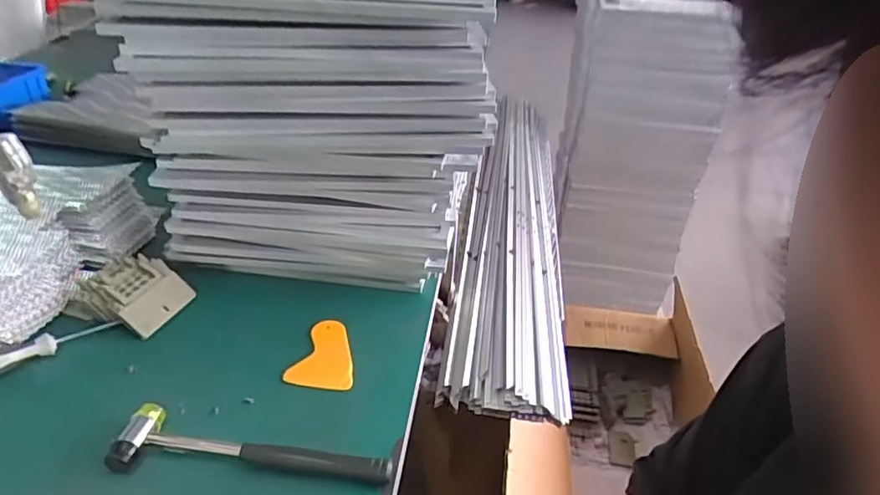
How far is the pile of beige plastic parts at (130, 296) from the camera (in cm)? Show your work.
Opposite edges: (80, 279), (180, 311)
Physical span ≈ 12.4 cm
Apparent span = √((180 − 80)² + (311 − 279)²) = 105 px
Focal length ≈ 580 px
Distance from the camera = focal length × physical span ÷ apparent span = 580 × 12.4 ÷ 105 = 68.5 cm
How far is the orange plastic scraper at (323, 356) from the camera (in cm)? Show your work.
Opposite edges: (281, 376), (353, 376)
Physical span ≈ 7.9 cm
Apparent span = 353 − 281 = 72 px
Distance from the camera = focal length × physical span ÷ apparent span = 580 × 7.9 ÷ 72 = 63.6 cm
